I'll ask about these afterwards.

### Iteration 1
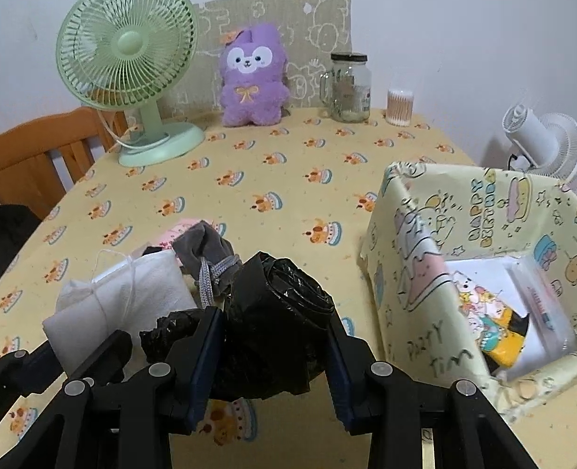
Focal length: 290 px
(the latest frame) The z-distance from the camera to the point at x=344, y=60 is 468mm.

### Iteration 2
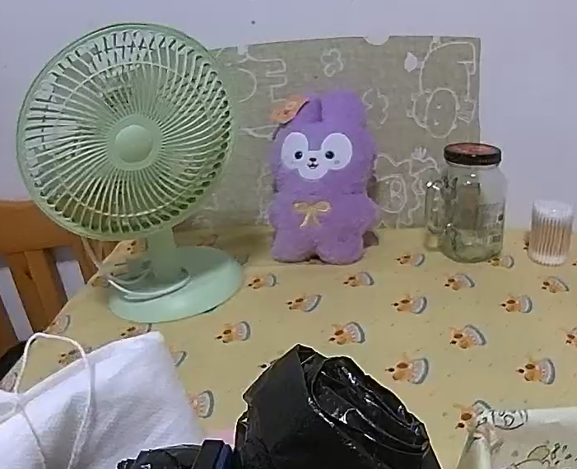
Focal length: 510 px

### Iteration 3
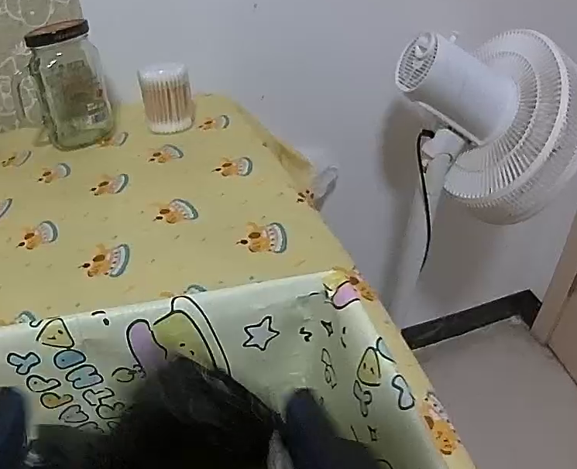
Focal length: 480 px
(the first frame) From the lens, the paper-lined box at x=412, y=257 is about 131mm away.
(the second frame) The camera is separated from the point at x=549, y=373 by 399mm.
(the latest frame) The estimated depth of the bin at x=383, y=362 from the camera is 142mm.
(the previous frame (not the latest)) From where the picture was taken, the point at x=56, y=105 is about 427mm away.
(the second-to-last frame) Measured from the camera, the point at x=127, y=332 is 547mm away.
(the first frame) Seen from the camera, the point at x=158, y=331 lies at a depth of 126mm.
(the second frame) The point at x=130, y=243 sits 790mm from the camera.
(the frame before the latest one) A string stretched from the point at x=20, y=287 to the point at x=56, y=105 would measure 546mm.
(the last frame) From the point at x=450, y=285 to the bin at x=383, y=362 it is 1033mm.
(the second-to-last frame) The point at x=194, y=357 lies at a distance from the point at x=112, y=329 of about 134mm.
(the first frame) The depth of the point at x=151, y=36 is 302mm.
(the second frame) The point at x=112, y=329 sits 559mm from the camera.
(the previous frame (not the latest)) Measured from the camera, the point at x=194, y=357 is 486mm away.
